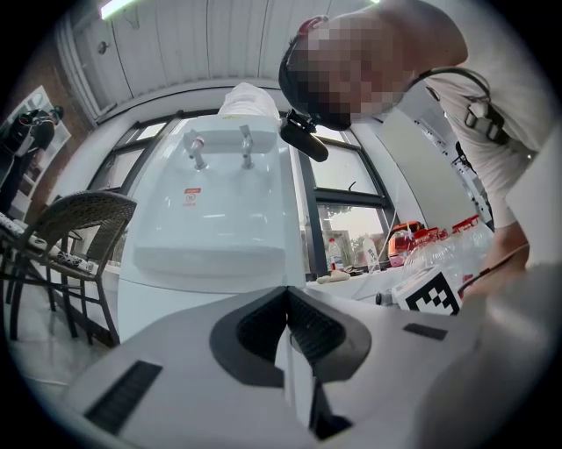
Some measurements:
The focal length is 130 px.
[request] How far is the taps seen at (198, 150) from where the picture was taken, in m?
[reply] 0.226 m
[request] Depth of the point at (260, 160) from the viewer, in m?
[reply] 0.287 m
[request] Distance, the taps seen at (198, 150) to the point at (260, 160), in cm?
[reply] 13.8 cm
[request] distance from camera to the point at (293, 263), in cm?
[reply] 18.7 cm
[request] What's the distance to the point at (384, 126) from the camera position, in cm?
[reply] 111.9 cm
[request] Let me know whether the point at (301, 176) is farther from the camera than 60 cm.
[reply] yep
